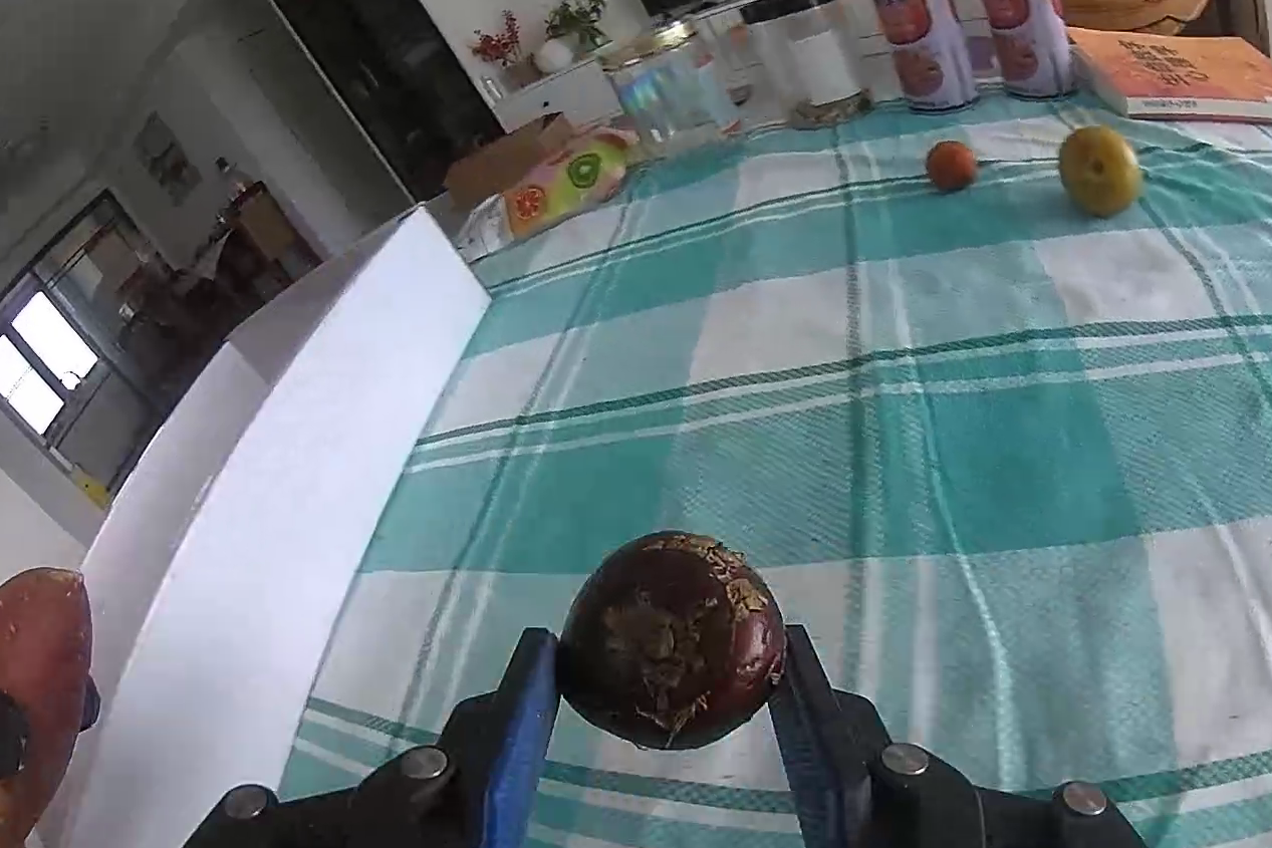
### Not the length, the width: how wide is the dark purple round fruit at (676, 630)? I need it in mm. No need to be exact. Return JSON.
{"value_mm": 39}

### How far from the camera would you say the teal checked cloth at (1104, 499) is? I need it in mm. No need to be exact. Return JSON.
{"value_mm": 163}

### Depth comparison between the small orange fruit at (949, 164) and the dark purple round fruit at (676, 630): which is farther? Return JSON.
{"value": "small orange fruit"}

